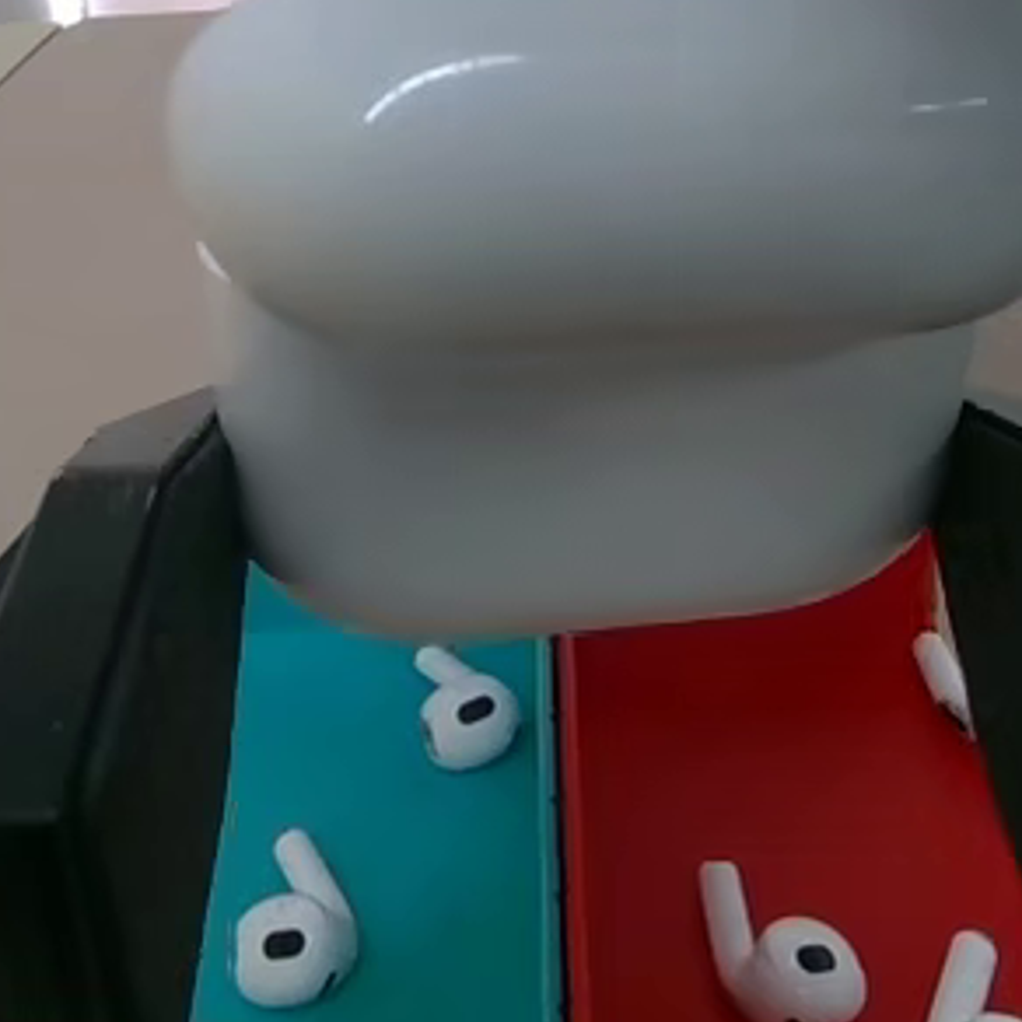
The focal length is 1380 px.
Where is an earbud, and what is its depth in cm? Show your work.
Position in the image: (792, 981)
Opposite edges: (703, 918), (856, 1016)
Size in the image = sqrt((856 - 703)**2 + (1016 - 918)**2) = 182 px
Actual size ~ 2.4 cm
Depth = focal length * actual size / size in the image = 1380 * 2.4 / 182 = 18.2 cm
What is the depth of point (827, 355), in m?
0.084
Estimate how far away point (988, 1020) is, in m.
0.178
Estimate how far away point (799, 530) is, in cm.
9.2
